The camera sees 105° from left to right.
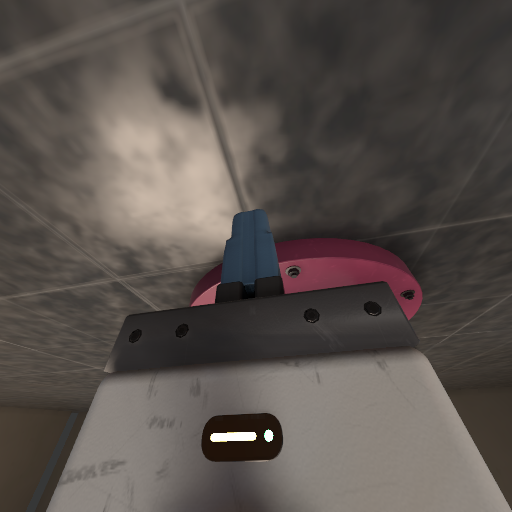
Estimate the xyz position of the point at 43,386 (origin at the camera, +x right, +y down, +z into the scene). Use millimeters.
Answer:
(-1324, 813, 1228)

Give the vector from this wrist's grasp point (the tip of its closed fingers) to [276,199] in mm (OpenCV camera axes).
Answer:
(29, -65, 148)

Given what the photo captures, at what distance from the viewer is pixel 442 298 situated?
512 millimetres

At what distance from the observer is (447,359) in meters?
1.00

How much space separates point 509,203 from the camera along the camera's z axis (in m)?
0.29

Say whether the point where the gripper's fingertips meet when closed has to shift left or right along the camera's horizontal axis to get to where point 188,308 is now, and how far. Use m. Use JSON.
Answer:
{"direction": "left", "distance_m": 0.024}

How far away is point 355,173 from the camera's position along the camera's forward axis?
9.96 inches

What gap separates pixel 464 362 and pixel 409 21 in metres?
1.55

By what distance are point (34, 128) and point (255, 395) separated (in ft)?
1.07

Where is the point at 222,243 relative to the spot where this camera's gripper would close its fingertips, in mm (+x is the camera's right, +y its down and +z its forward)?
(-57, -7, 210)

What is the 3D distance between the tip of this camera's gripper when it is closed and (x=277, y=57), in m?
0.17

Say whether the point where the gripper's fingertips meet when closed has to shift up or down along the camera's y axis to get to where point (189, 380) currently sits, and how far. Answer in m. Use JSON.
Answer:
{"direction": "down", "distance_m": 0.050}

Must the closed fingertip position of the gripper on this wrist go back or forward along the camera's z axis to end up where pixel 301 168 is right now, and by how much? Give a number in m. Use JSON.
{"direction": "forward", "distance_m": 0.115}

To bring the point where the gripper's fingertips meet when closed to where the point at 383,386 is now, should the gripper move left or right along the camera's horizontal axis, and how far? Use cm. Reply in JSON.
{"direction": "right", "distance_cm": 3.0}

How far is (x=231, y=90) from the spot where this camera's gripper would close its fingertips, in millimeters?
156

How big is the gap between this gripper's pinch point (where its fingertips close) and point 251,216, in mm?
20

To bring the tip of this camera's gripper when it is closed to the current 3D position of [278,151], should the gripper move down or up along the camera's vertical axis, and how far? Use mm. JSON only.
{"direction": "up", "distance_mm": 107}

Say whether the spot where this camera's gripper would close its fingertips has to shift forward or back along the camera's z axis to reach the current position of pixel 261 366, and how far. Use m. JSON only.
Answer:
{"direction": "back", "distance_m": 0.076}

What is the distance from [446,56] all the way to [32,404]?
10.603 ft

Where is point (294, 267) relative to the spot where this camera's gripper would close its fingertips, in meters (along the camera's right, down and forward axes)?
(0.063, 0.033, 0.188)
